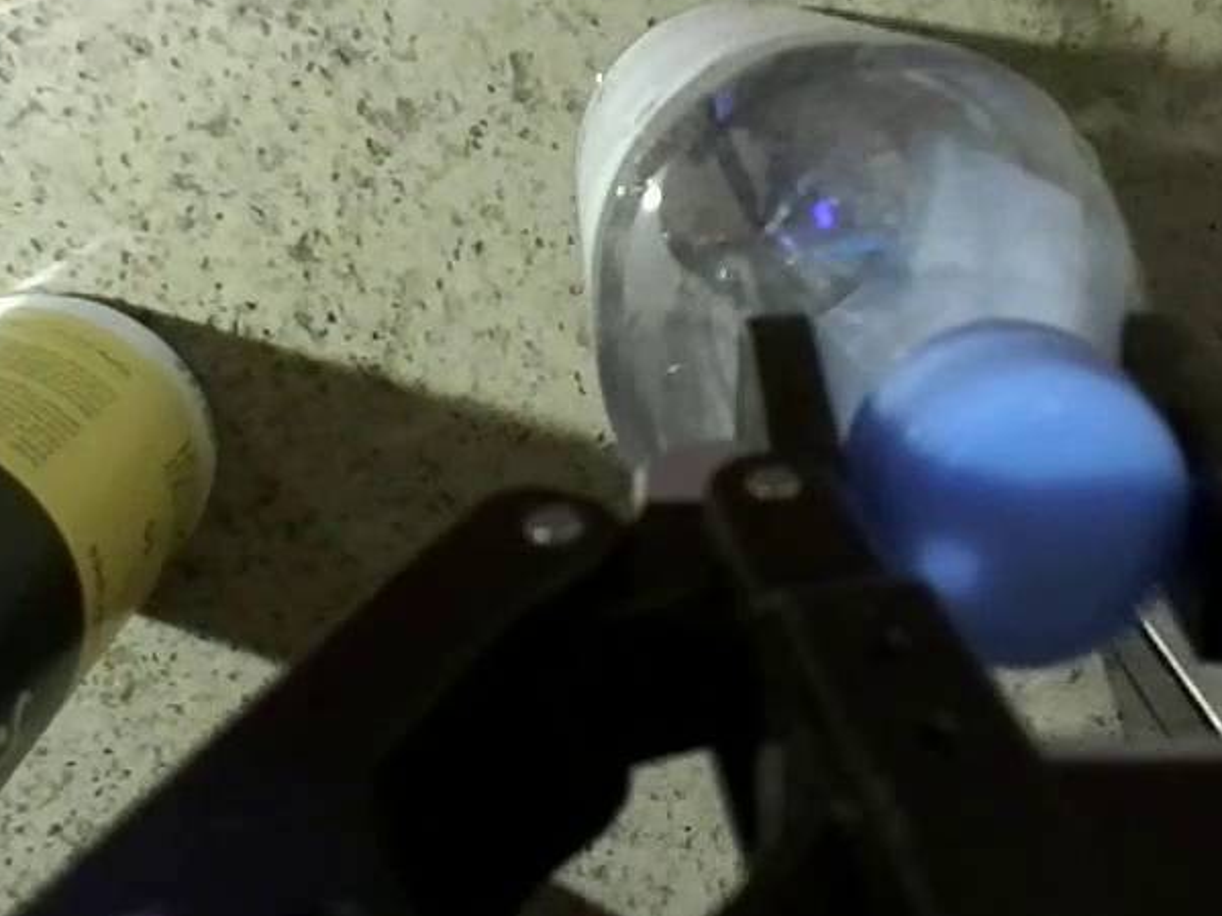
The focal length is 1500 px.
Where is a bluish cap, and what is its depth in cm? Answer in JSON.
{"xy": [1012, 453], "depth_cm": 14.4}
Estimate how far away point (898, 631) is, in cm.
9.9
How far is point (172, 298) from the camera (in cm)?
39.7
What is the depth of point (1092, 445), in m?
0.144
